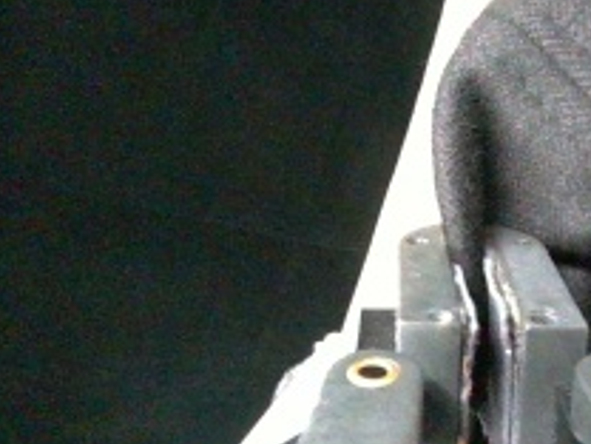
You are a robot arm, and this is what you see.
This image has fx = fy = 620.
Input: From where the camera stands, is the spot at (274,226) or the spot at (15,49) closer?
Output: The spot at (15,49)
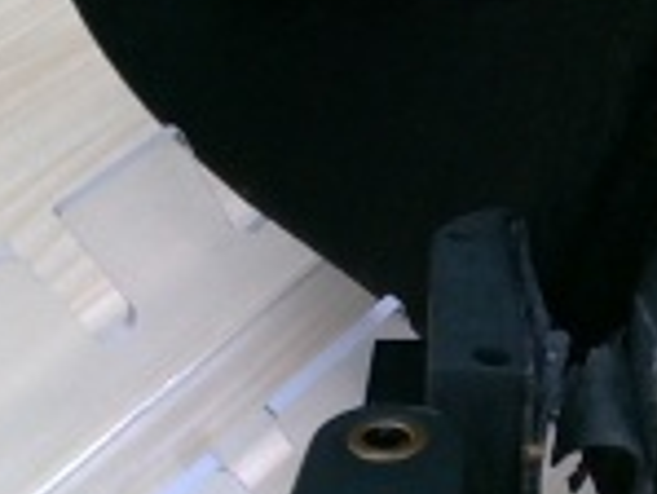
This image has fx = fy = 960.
Input: From where the camera stands, is the spot at (182,425) or the spot at (385,165) closer?
Output: The spot at (385,165)
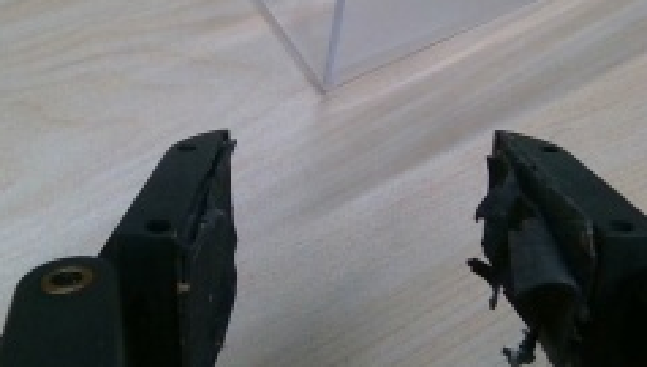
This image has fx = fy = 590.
Input: From where the camera stands, is the spot at (197,256) or the spot at (53,202) closer?
Output: The spot at (197,256)
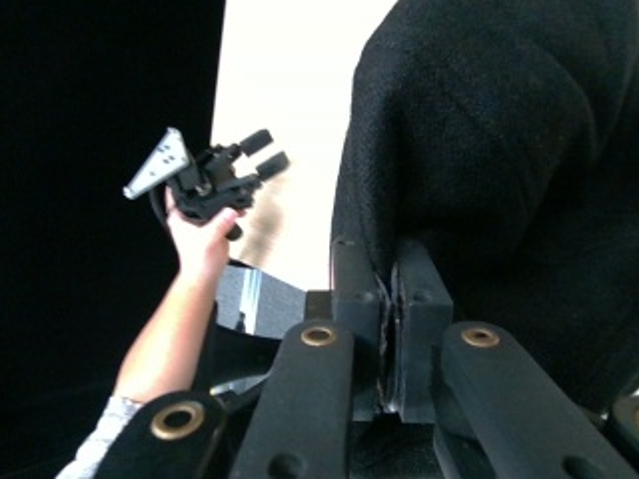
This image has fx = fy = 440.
Input: From where the camera stands, is the spot at (532,384) or the spot at (138,126) closer?
Output: The spot at (532,384)
